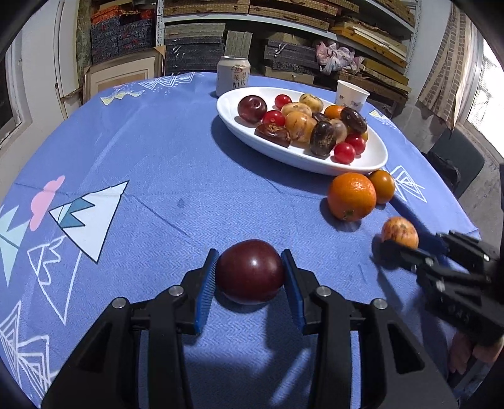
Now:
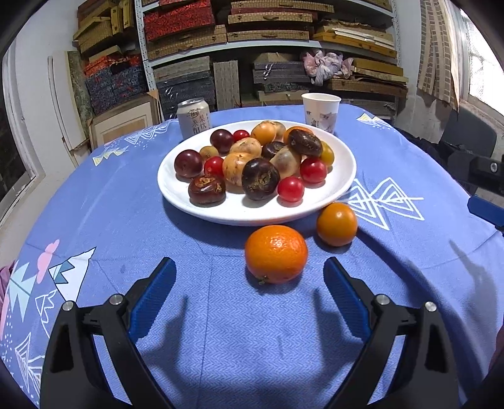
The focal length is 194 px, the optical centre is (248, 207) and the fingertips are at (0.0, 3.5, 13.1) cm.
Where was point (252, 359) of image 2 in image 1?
[344, 286]
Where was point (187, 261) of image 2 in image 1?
[265, 198]
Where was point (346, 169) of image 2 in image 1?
[377, 149]
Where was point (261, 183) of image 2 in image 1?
[326, 142]
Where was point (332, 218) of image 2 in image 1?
[380, 180]
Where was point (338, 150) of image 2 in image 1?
[370, 134]
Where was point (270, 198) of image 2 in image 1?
[327, 157]
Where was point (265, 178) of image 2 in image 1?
[329, 139]
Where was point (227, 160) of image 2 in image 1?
[295, 116]
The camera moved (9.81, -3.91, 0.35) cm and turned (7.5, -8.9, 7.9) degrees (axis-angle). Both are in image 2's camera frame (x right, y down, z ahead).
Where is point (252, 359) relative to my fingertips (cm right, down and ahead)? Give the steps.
Same point in image 1: (344, 286)
Lens distortion: too large to triangulate
Depth ≈ 10.1 cm
Right of the camera ≈ 0.2 cm
Down from the camera ≈ 10.3 cm
From the fingertips = (right, down, depth) − fingertips = (0.2, 10.3, 10.1) − (0.0, 3.5, 13.1) = (0.2, 6.8, -3.0) cm
Between the fingers? no
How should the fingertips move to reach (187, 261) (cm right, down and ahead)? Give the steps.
Same point in image 1: (265, 198)
Lens distortion: small
Corrected for the turn = (265, 198) rotated by (-7.5, 8.9, -7.9) degrees = (296, 219)
Parallax in x = 296 − 187 = 109 px
Pixels from centre = 296 − 248 = 48 px
Depth = (focal length × move right − pixels from centre × move ahead) ÷ parallax = (194 × 9.81 − 48 × 0.35) ÷ 109 = (1903.14 − 16.8) ÷ 109 = 1886.34 ÷ 109 = 17.3 cm
Right of the camera ≈ -5.8 cm
Down from the camera ≈ 5.2 cm
From the fingertips = (right, down, depth) − fingertips = (-5.8, 5.2, 17.3) − (0.0, 3.5, 13.1) = (-5.8, 1.7, 4.2) cm
Between the fingers? no
